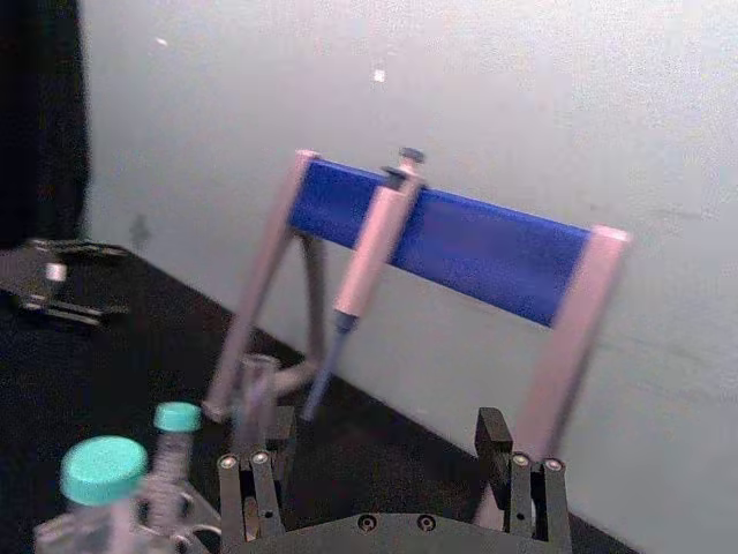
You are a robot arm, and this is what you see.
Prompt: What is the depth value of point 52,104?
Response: 33 in

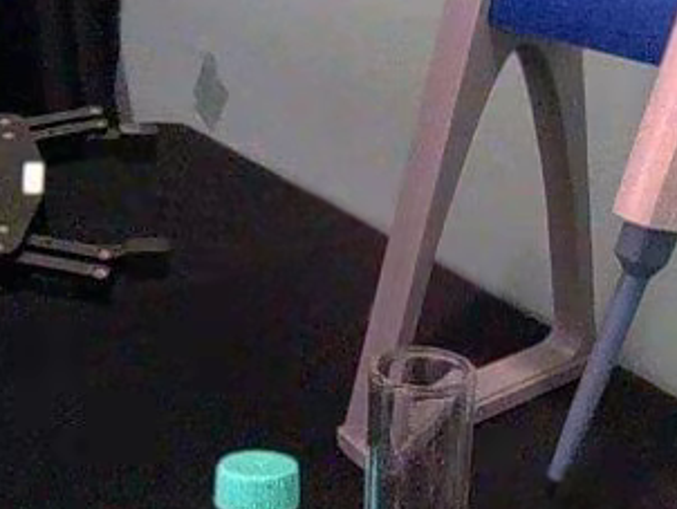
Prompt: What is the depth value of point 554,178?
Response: 17 in

